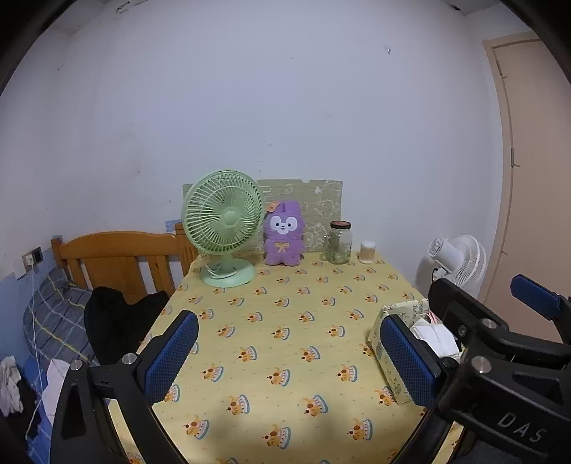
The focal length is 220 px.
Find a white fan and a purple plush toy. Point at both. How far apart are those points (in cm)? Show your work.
White fan: at (460, 256), depth ≈ 71.7 cm
Purple plush toy: at (284, 224), depth ≈ 73.0 cm
Difference in the image plane ≈ 74.7 cm
Depth difference = 73.0 - 71.7 = 1.3 cm
Distance = √(difference in the image plane² + depth difference²) = √(74.7² + 1.3²) = 74.7 cm
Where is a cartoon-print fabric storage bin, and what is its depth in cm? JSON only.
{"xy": [411, 309], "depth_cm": 35.5}
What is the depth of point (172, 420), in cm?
22.1
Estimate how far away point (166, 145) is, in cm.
66.4
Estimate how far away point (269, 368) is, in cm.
34.7
